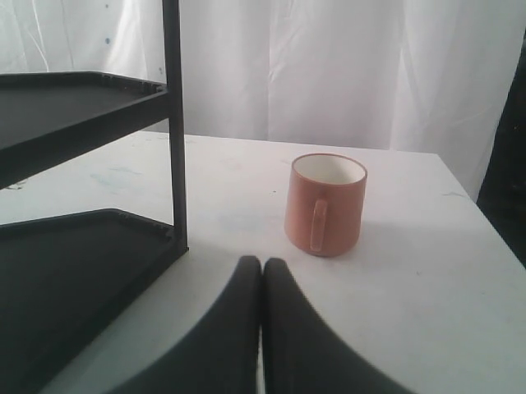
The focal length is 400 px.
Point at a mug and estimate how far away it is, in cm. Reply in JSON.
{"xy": [309, 226], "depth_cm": 42.3}
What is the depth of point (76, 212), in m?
0.504
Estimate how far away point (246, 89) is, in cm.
80.0
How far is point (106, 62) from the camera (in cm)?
82.0
